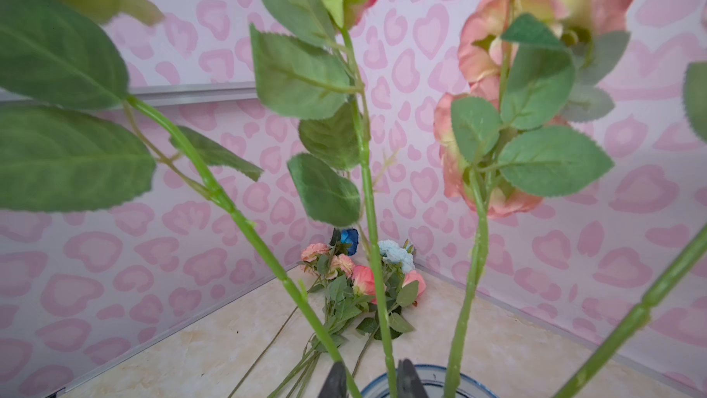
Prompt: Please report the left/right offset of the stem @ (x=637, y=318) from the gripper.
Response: 4.1 inches to the right

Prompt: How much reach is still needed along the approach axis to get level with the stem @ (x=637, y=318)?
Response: ~0.4 inches

